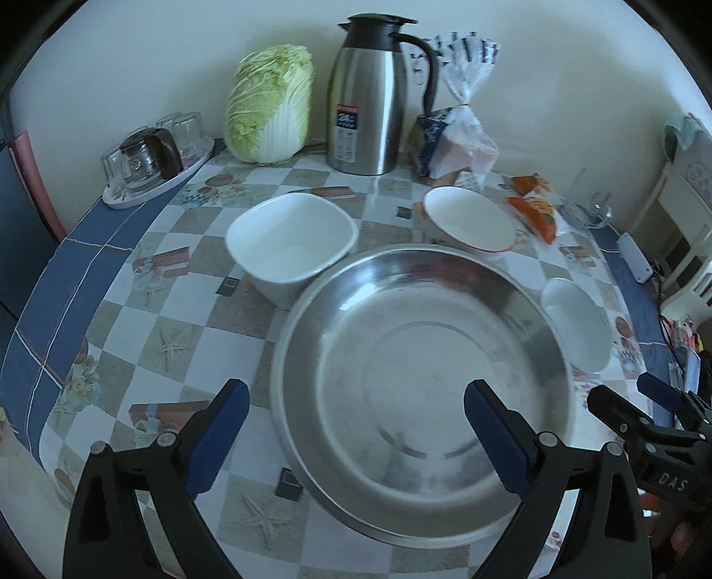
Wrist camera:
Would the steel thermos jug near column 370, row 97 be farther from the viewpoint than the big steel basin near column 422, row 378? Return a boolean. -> true
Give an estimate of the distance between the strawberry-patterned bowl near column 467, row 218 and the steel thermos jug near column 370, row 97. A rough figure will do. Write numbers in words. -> twenty-two centimetres
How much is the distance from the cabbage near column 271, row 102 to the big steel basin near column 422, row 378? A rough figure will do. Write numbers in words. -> forty centimetres
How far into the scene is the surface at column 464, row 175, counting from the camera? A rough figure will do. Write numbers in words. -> thirty-seven centimetres
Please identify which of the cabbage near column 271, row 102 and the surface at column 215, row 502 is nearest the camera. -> the surface at column 215, row 502
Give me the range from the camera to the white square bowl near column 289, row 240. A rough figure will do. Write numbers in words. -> thirty centimetres
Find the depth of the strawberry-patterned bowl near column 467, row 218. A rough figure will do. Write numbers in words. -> thirty-one centimetres
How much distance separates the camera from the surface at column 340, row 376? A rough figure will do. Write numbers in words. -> twenty centimetres
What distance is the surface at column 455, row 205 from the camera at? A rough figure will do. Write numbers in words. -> thirty-one centimetres
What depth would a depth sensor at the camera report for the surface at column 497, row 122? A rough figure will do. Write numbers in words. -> forty centimetres
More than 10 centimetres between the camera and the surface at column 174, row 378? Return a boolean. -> true
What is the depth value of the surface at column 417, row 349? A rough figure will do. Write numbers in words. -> twenty-one centimetres
